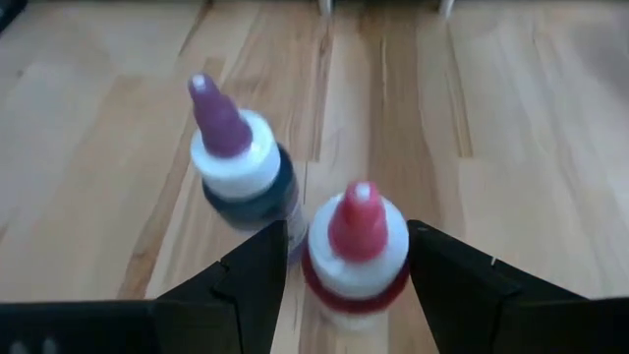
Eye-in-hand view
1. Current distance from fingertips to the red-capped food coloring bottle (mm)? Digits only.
26
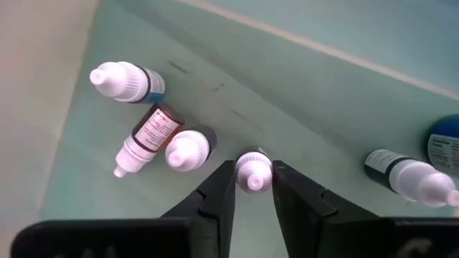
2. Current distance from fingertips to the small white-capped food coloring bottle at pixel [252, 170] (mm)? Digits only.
10
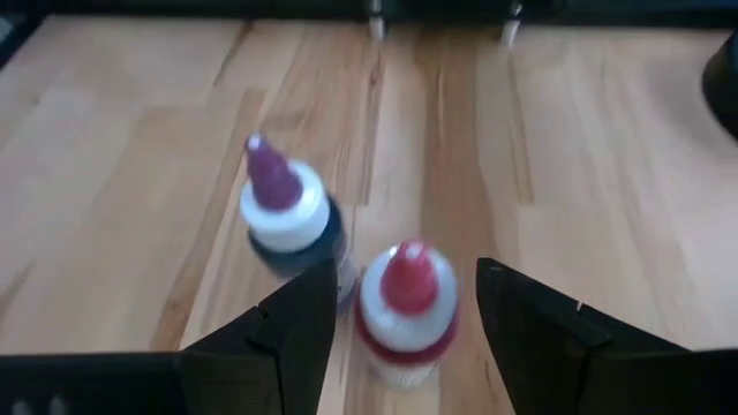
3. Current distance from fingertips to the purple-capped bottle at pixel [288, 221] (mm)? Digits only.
41
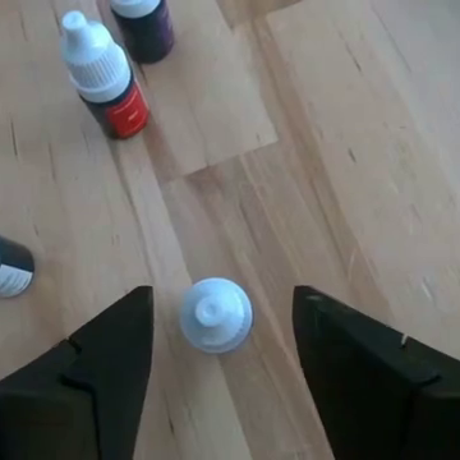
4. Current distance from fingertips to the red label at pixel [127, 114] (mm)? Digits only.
69
